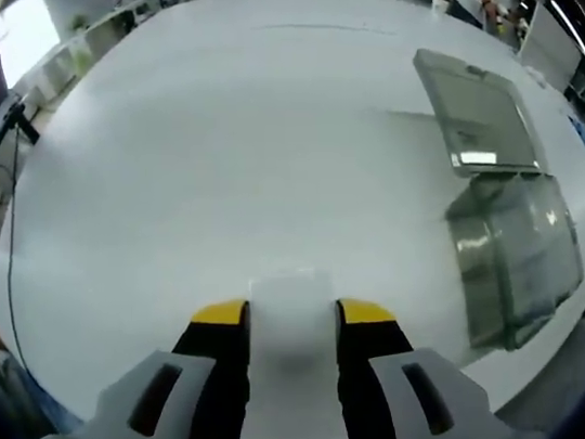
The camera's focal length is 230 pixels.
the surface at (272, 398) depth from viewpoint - 10.6 cm
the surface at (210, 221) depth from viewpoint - 15.3 cm
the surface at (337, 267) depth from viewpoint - 14.0 cm
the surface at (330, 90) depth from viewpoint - 21.3 cm
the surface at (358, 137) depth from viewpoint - 18.4 cm
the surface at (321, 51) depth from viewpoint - 25.7 cm
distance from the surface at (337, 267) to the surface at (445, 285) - 8.2 cm
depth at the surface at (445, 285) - 13.1 cm
